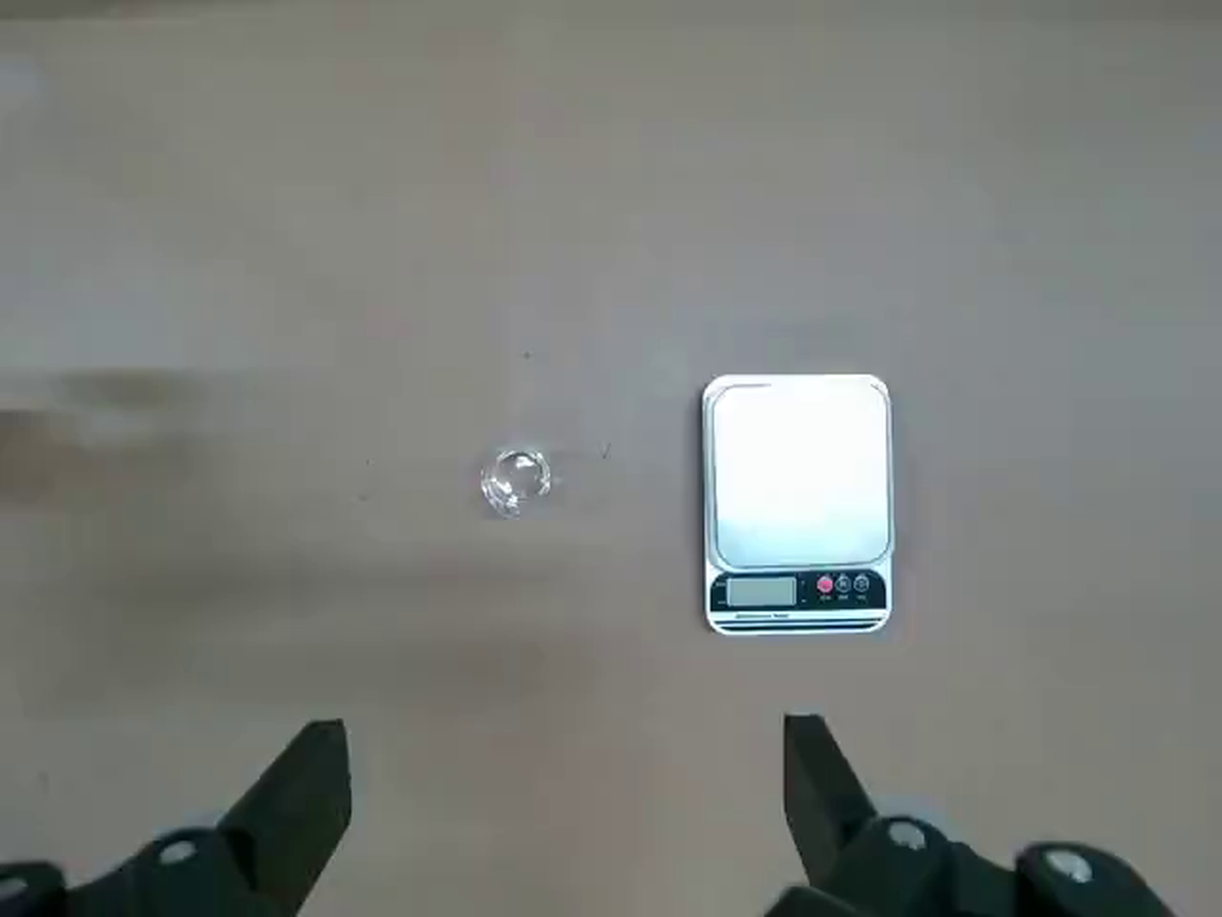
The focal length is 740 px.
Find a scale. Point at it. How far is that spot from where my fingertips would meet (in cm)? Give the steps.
Where the fingertips would meet: pixel (572, 721), depth ~ 15.6 cm
Scale: pixel (799, 539), depth ~ 56.9 cm
Forward = object depth - fingertip depth = 56.9 - 15.6 = 41.3 cm
Right of the fingertips ~ 15.1 cm
Down from the fingertips ~ 0.5 cm
Distance = sqrt(forward**2 + right**2 + down**2) = sqrt(41.3**2 + 15.1**2 + 0.5**2) = 44.0 cm
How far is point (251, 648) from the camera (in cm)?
59.1
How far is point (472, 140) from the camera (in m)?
0.588
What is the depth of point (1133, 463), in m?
0.600
